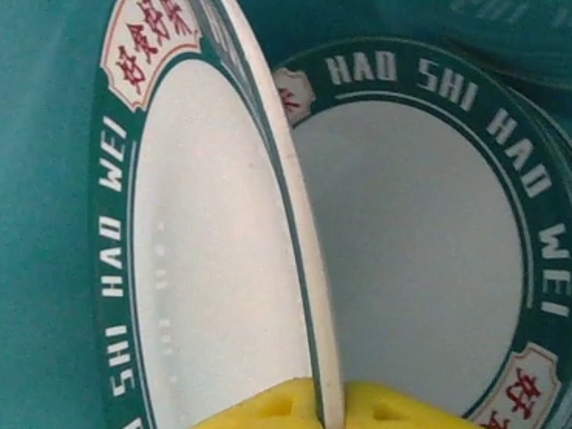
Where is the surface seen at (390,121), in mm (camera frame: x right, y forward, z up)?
(39, 222, 35)

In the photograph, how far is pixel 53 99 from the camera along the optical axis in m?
0.208

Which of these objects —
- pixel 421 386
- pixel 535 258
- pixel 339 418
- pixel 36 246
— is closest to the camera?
pixel 339 418

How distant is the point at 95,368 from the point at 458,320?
14.1 cm

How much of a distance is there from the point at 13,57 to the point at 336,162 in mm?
117

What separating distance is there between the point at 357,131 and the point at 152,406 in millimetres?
121

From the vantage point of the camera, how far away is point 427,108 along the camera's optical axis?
0.692 ft

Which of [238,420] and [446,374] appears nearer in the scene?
[238,420]

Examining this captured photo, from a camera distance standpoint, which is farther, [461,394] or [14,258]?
[14,258]

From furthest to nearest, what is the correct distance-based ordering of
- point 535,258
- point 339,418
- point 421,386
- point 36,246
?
point 36,246, point 421,386, point 535,258, point 339,418

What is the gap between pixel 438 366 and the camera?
207 millimetres

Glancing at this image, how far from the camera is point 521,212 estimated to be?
0.628ft

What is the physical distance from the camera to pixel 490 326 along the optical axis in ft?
0.646

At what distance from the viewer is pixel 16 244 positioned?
227 millimetres

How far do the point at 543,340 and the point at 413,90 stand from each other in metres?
0.096

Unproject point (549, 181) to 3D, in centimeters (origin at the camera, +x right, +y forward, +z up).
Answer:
(8.4, 18.5, 1.1)

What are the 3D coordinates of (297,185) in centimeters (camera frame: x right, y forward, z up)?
(0.2, 8.1, 0.4)

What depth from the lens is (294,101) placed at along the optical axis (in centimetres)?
24.3

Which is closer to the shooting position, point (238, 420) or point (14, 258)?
point (238, 420)

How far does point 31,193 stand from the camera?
0.221m

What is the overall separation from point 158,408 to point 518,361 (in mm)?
111

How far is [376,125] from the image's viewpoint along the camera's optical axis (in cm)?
22.6

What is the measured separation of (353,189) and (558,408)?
0.105 meters
